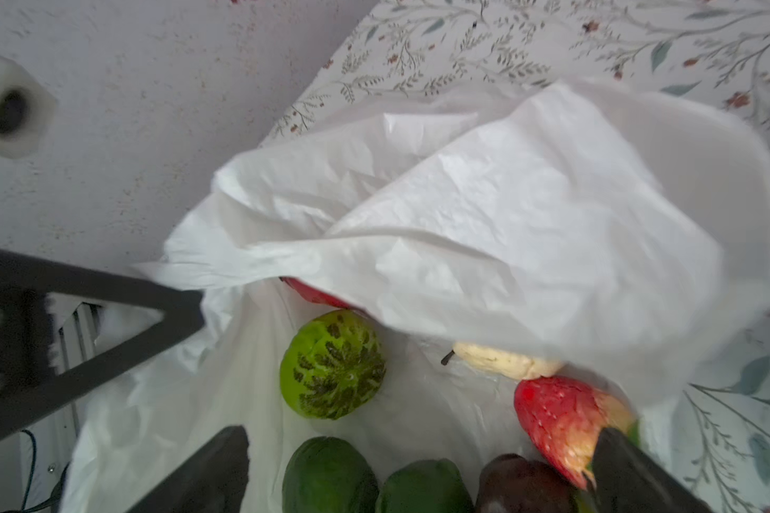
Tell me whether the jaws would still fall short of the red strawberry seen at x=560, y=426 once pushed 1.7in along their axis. yes
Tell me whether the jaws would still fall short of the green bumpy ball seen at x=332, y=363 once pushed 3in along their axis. yes
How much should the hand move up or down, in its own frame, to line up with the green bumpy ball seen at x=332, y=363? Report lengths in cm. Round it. down 9cm
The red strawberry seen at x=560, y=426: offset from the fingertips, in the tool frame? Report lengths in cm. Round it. right 8cm; down 8cm; forward 7cm
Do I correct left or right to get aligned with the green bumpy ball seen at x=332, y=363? left
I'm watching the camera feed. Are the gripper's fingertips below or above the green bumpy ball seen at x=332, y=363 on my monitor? below
